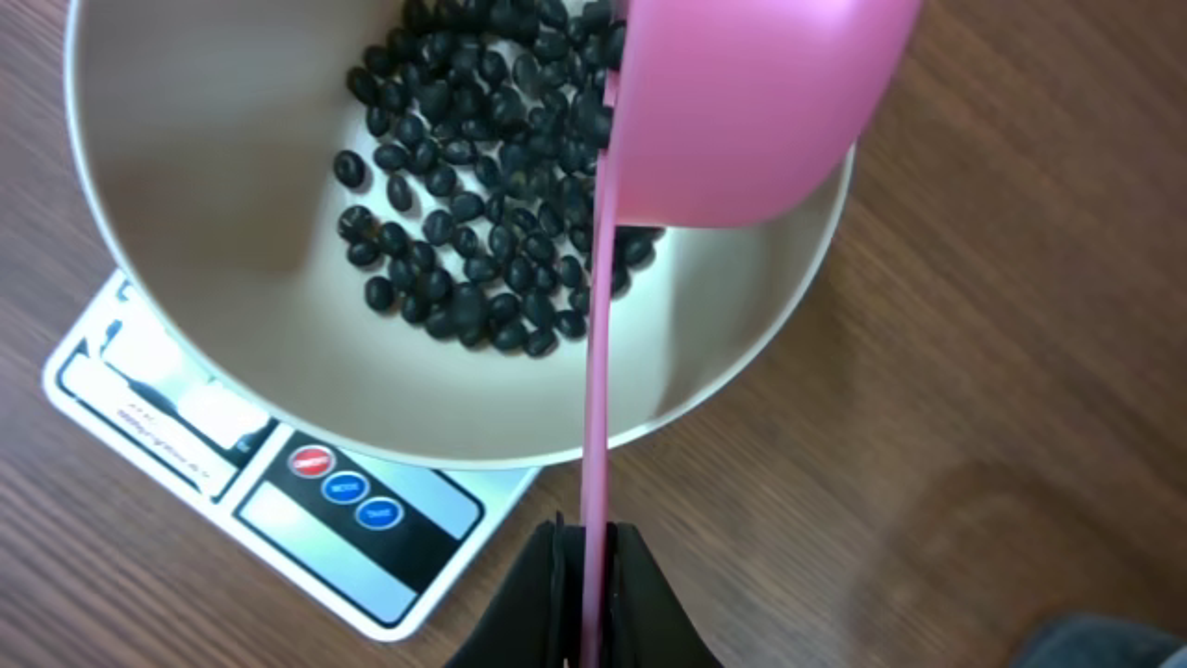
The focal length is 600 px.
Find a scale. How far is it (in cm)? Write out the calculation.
Pixel: (373, 527)
Opposite edges: (98, 294), (466, 563)
Span in pixels = sqrt((466 - 98)**2 + (563 - 294)**2) = 456 px
Physical span ~ 15.3 cm
Distance from the camera = focal length * physical span / span in pixels = 600 * 15.3 / 456 = 20.1 cm
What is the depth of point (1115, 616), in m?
0.248
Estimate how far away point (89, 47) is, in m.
0.124
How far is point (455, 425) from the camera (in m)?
0.144
